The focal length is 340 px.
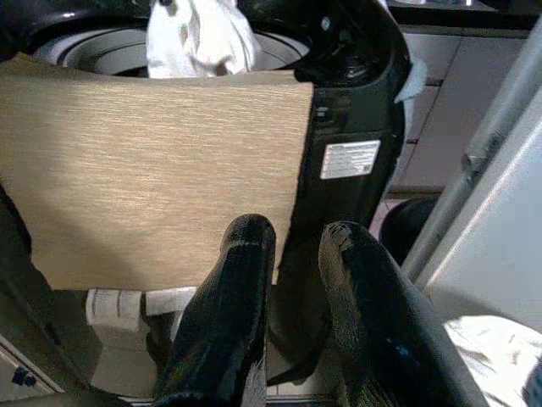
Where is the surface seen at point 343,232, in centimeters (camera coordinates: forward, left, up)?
(8.9, -2.0, -0.9)

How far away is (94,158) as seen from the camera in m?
0.34

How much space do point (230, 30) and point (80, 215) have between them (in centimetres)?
28.4

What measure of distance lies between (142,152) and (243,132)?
4.06 inches

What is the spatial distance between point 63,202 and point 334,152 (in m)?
0.30

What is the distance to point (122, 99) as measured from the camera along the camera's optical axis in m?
0.31

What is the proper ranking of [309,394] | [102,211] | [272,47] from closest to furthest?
[102,211] < [272,47] < [309,394]

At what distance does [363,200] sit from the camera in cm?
41.8

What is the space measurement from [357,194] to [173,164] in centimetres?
21.6

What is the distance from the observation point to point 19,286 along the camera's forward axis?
0.53m

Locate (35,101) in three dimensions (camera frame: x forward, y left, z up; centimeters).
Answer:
(31.6, 21.6, 9.1)

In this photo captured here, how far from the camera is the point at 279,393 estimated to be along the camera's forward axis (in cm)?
80.2

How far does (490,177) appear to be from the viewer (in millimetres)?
322

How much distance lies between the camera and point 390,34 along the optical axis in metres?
0.36

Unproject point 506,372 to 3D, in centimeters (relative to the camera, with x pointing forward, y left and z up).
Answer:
(26.4, -18.7, -13.5)

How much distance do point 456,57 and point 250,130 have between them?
83.7 centimetres

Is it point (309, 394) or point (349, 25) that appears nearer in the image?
point (349, 25)

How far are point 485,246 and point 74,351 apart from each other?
76.0 centimetres

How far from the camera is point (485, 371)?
264 millimetres

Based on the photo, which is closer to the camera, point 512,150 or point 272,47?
point 512,150

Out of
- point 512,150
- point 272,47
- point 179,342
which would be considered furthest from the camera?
point 272,47

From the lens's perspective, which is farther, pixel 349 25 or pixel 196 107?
pixel 349 25

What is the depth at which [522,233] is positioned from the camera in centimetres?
31.5
